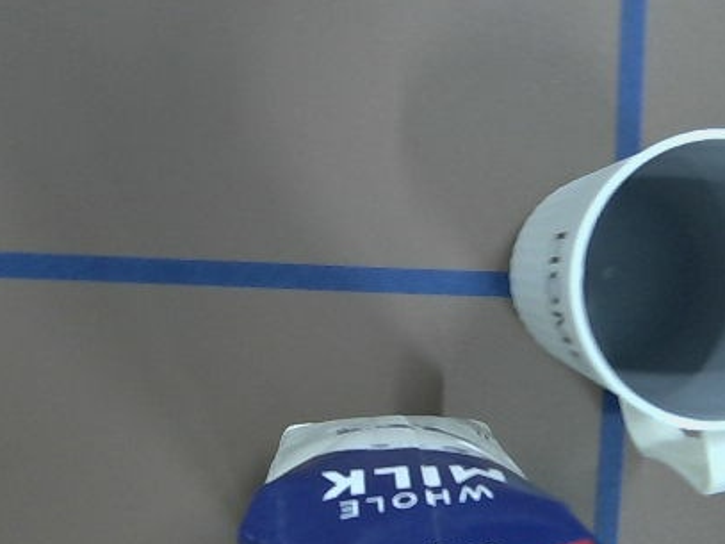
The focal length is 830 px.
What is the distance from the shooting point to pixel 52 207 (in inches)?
12.60

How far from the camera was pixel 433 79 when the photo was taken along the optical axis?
12.64 inches

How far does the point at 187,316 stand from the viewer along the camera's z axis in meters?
0.320

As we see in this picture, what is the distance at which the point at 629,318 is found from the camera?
1.062 feet

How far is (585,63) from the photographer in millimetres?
323

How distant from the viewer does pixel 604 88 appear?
324 millimetres

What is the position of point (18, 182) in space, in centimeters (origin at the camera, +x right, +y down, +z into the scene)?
(-13.2, -3.4, 32.0)

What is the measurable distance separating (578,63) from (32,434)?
25.6cm

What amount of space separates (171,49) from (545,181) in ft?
0.500

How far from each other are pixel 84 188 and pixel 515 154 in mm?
167

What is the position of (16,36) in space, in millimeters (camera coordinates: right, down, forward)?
(-131, -89, 319)

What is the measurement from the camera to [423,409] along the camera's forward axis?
32.4cm

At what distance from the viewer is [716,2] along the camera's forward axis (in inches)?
12.79

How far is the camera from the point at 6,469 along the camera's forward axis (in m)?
0.322

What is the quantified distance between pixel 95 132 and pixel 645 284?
22.0 cm

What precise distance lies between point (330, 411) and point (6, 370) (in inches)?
4.99

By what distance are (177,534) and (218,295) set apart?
9.5 centimetres

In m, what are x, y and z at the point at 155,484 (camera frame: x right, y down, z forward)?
(-0.081, 0.083, 0.322)
